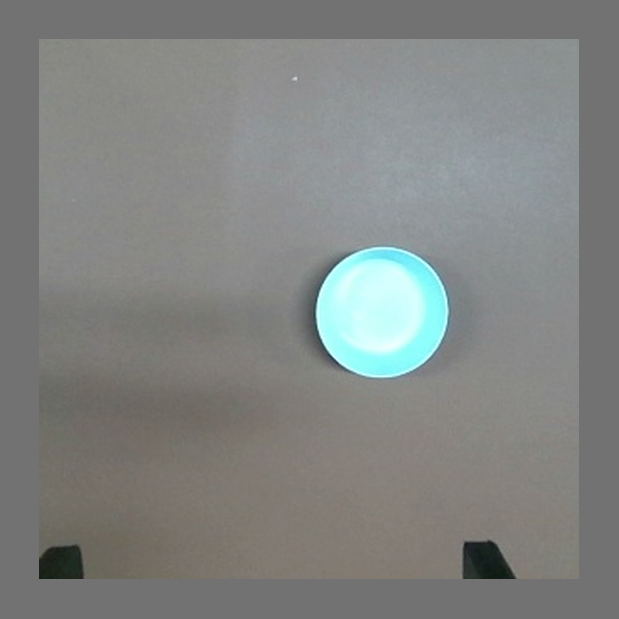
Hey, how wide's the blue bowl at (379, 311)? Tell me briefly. 12.3 centimeters, roughly.
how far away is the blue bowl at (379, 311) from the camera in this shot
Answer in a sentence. I'd estimate 61.8 centimeters.
